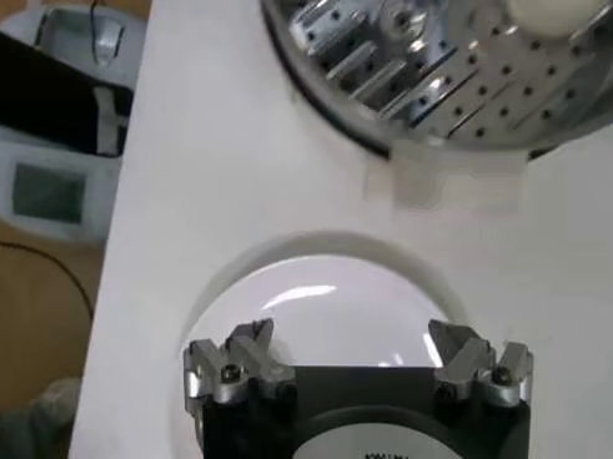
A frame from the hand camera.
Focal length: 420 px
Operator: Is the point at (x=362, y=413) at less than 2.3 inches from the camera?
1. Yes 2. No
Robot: 2
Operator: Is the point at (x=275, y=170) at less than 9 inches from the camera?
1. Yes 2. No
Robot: 2
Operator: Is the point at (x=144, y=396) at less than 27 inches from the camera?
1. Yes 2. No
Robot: 1
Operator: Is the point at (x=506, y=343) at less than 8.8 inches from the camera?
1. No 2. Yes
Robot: 1
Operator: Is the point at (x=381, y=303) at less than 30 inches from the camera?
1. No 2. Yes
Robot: 2
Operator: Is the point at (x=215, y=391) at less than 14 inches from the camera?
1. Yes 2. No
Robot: 1
